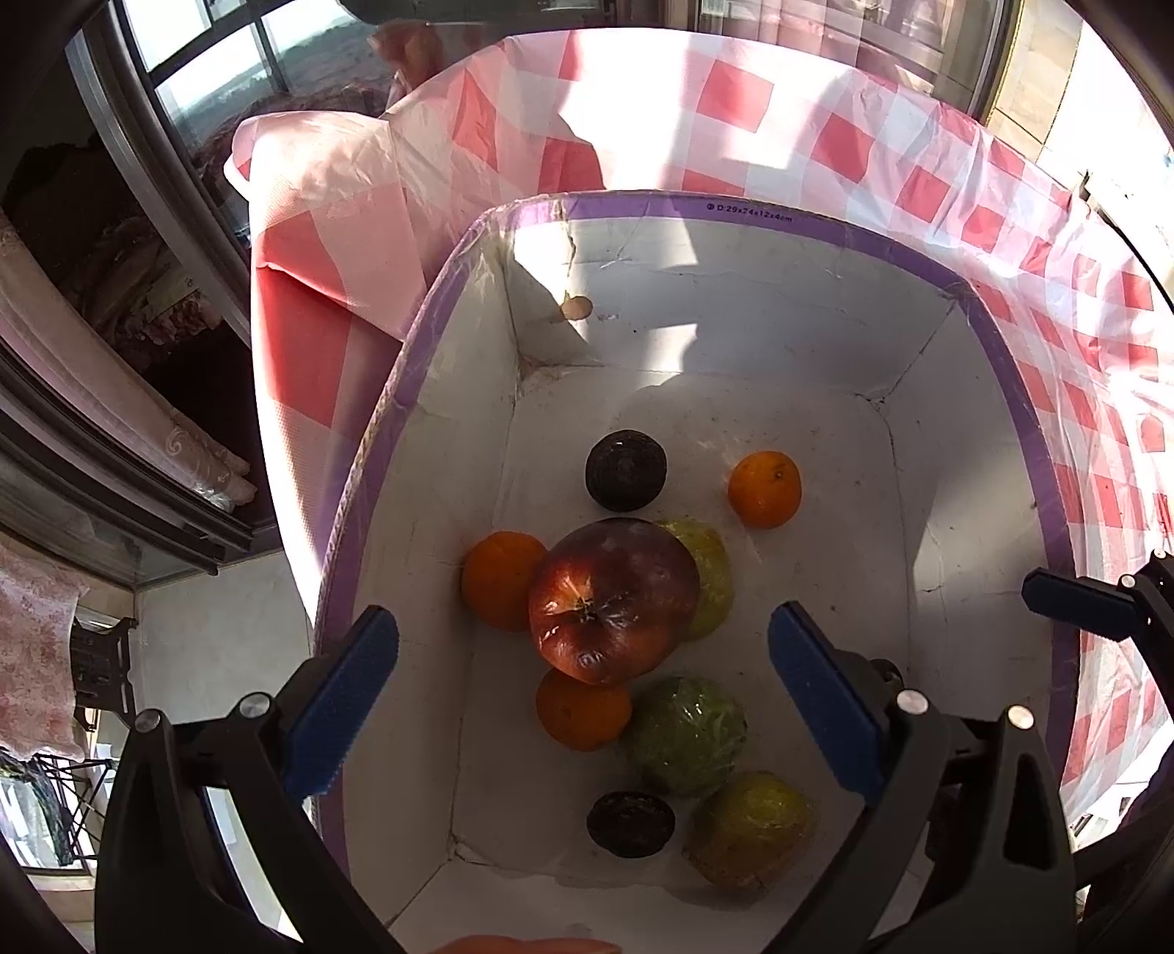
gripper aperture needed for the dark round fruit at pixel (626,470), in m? 0.043 meters
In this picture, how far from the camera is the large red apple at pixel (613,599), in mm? 146 millimeters
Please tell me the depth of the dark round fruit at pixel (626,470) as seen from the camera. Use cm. 21.9 centimeters
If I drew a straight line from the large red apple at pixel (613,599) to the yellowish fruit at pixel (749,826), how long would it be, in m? 0.127 meters
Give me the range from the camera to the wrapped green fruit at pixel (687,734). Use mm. 164 millimeters
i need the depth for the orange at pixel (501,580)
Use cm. 18.7 centimeters
